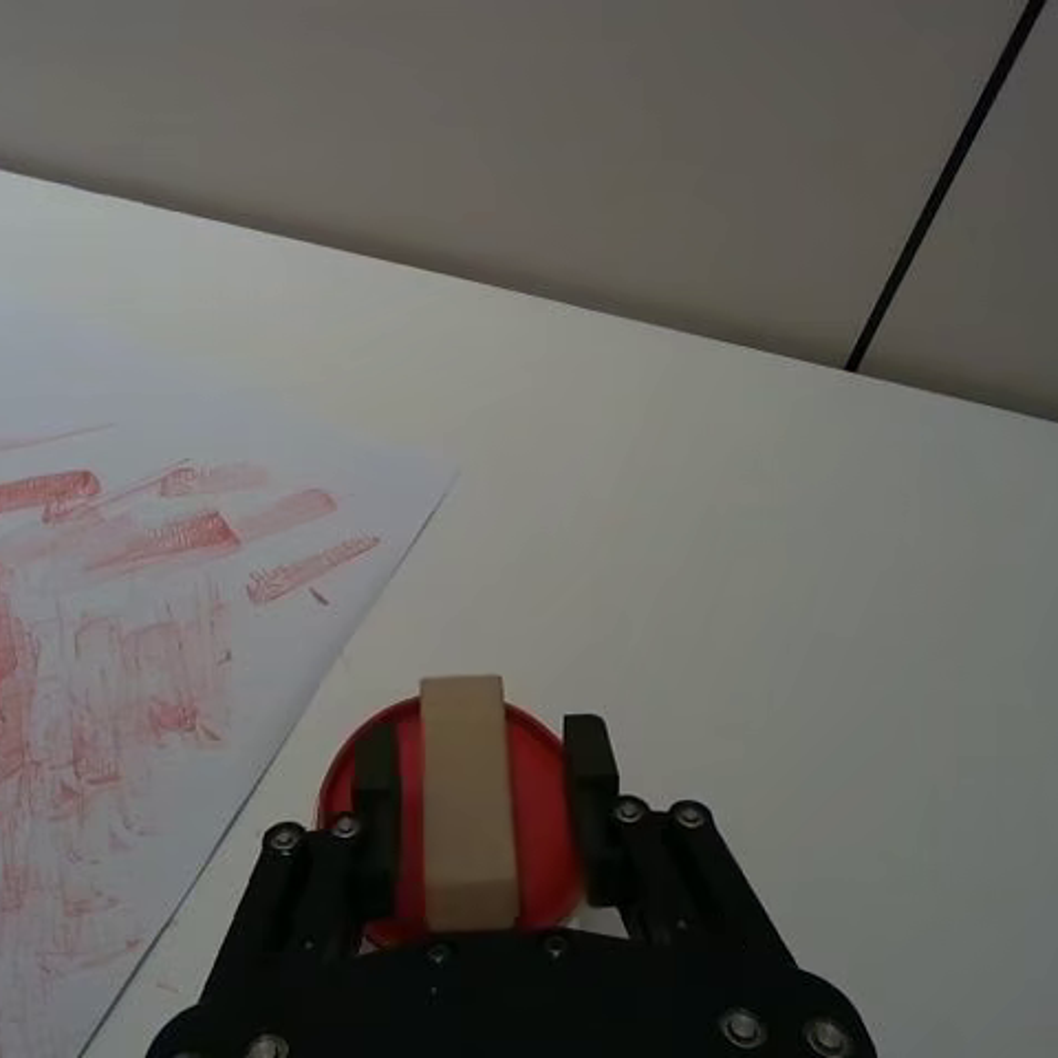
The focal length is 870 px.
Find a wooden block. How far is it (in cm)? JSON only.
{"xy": [466, 801], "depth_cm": 16.2}
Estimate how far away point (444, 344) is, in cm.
31.9
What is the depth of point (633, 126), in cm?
29.2
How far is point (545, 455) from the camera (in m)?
0.285
